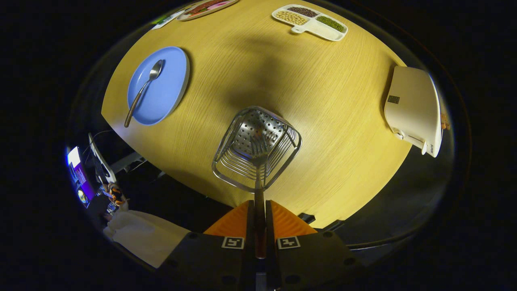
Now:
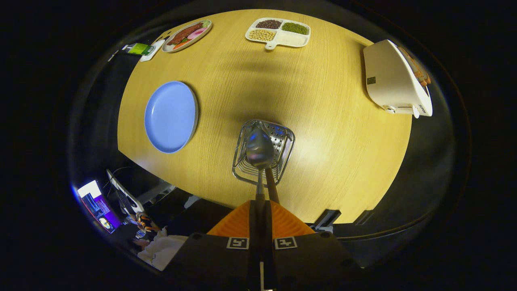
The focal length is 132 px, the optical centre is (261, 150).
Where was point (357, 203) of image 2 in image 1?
[332, 212]
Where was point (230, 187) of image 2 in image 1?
[206, 175]
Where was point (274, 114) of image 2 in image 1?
[277, 102]
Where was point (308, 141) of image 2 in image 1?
[306, 143]
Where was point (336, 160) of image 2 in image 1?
[327, 168]
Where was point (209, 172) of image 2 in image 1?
[185, 154]
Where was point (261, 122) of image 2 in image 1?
[261, 111]
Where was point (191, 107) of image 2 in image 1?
[182, 76]
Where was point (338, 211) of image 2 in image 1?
[313, 217]
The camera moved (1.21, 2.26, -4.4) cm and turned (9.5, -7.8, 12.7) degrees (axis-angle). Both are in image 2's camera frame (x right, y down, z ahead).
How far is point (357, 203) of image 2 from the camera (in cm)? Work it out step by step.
Same point in image 1: (332, 212)
Lens distortion: too large to triangulate
Depth by eye ≈ 29.5 cm
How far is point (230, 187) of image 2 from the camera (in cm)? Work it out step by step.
Same point in image 1: (206, 175)
Lens distortion: too large to triangulate
Depth by eye ≈ 32.1 cm
